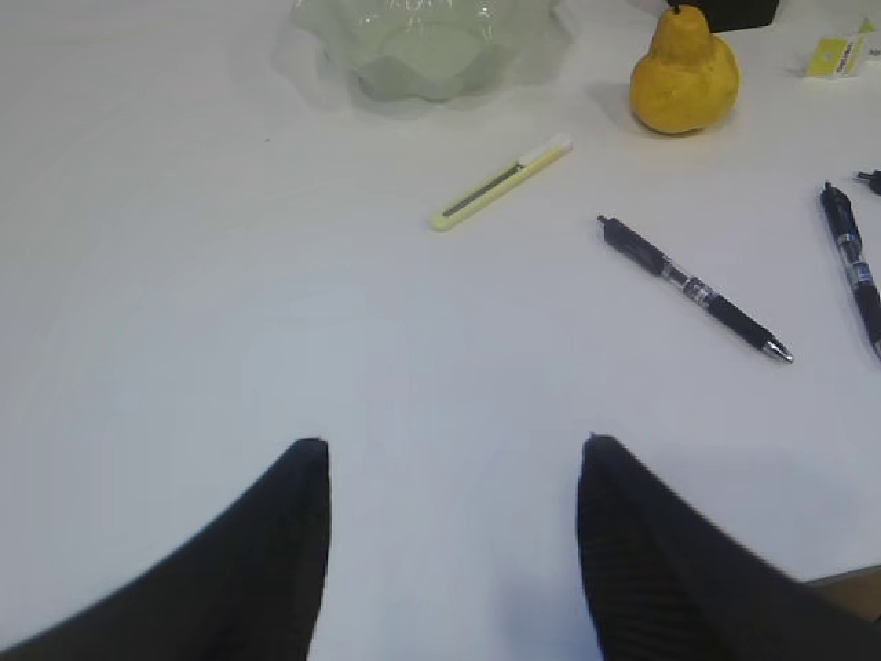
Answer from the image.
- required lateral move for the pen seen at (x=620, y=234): Right
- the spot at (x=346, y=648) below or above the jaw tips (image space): Below
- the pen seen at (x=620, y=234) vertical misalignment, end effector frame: 4.0 centimeters down
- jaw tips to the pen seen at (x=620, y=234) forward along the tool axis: 32.6 centimeters
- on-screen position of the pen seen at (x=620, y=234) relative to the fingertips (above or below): Above
